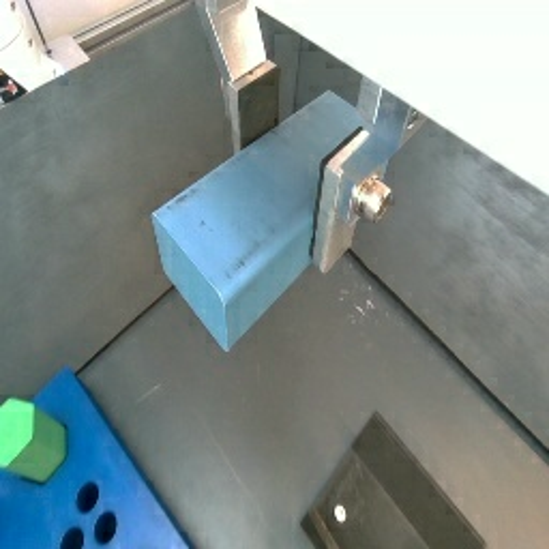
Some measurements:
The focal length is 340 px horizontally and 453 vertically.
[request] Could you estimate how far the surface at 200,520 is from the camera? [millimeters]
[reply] 323 mm
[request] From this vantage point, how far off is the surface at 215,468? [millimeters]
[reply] 343 mm
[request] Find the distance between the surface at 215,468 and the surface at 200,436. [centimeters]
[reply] 3.0 cm
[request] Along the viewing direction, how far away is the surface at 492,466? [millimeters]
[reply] 347 mm
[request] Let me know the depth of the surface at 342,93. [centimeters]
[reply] 45.2 cm
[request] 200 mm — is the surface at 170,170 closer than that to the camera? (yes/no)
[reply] No
